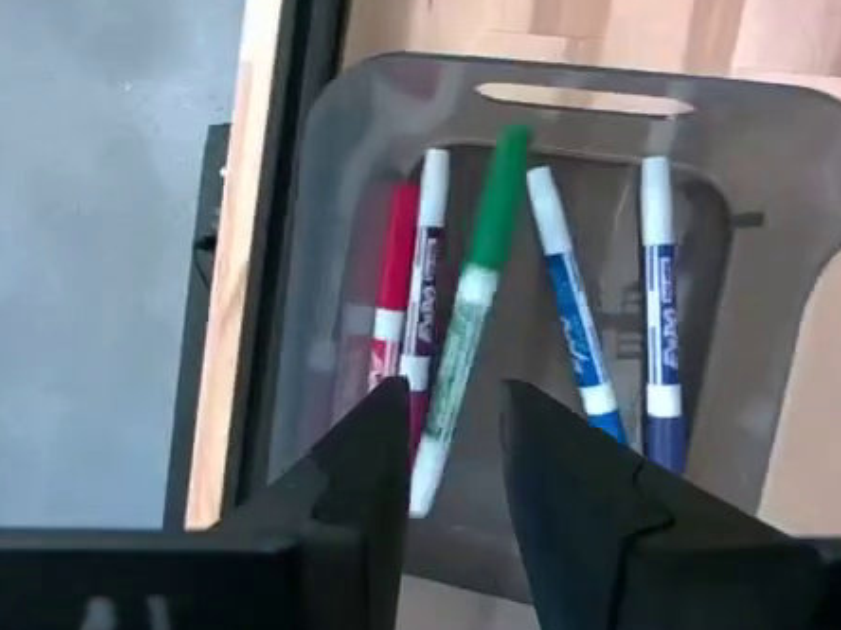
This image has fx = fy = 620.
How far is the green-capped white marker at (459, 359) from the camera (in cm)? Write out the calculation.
Physical size ≈ 15.0 cm
Edges: (419, 517), (520, 125)
Size in pixels = √((520 - 419)² + (517 - 125)²) = 405 px
Distance from the camera = focal length · physical size / size in pixels = 620 · 15.0 / 405 = 23.0 cm
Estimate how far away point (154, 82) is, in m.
1.229
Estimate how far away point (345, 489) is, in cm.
6.5
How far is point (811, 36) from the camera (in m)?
0.197
